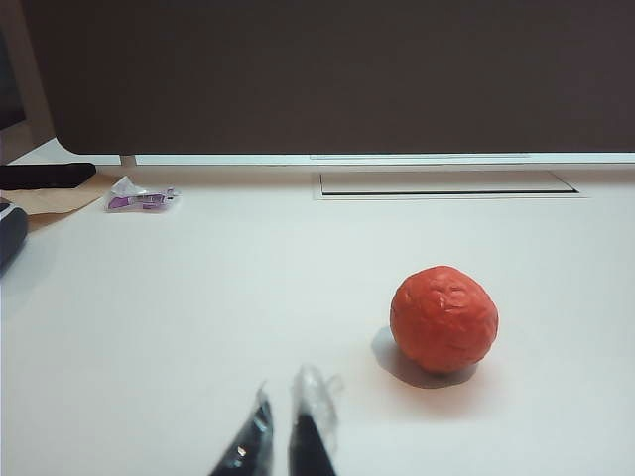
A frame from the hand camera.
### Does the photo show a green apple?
no

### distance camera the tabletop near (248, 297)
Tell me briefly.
Looking through the camera, the tabletop near (248, 297) is about 41 cm away.

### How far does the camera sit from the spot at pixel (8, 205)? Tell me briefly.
From where the picture was taken, the spot at pixel (8, 205) is about 49 cm away.

